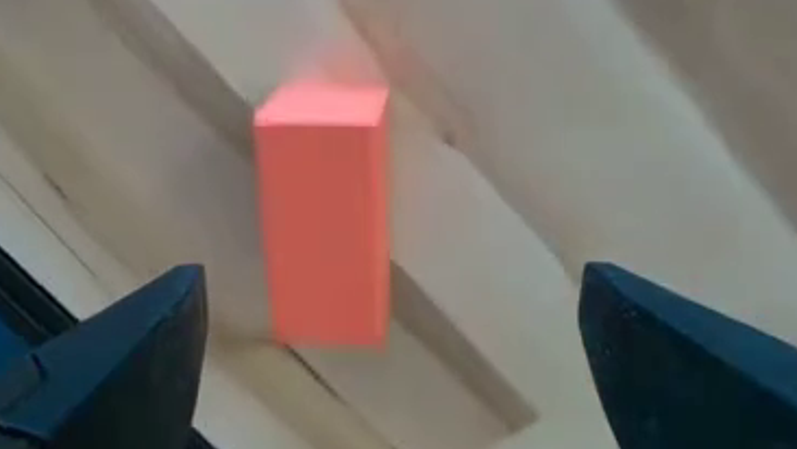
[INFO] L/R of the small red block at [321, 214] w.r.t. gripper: Left
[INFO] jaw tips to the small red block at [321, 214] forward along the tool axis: 6 centimetres
